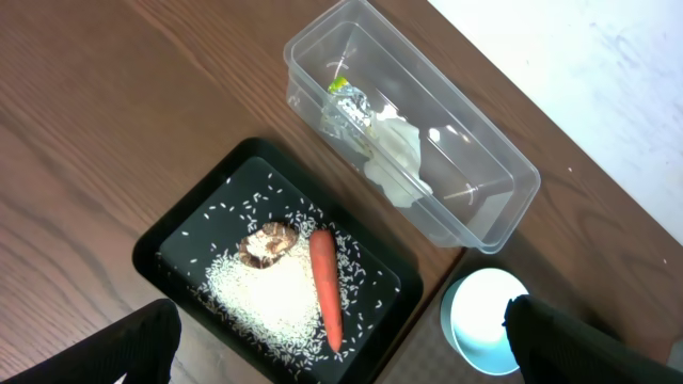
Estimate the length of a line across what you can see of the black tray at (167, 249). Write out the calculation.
Physical size ≈ 29.0 cm
Edges: (188, 193), (386, 356)
Size in pixels = √((386 - 188)² + (356 - 193)²) = 256 px
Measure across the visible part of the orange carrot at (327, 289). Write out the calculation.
Physical size ≈ 13.3 cm
Edges: (320, 231), (335, 351)
Size in pixels = √((335 - 320)² + (351 - 231)²) = 121 px
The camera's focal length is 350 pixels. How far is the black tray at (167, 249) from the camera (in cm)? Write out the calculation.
Depth = focal length × physical size / size in pixels = 350 × 29.0 / 256 = 39.6 cm
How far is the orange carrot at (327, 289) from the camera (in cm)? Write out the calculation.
Depth = focal length × physical size / size in pixels = 350 × 13.3 / 121 = 38.5 cm
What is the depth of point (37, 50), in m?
0.383
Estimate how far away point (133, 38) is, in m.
0.416
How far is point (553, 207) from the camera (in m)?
0.535
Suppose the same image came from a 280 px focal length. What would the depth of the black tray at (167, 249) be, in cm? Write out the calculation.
Depth = focal length × physical size / size in pixels = 280 × 29.0 / 256 = 31.7 cm
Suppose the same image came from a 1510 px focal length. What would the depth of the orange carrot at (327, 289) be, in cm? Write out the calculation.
Depth = focal length × physical size / size in pixels = 1510 × 13.3 / 121 = 166.0 cm
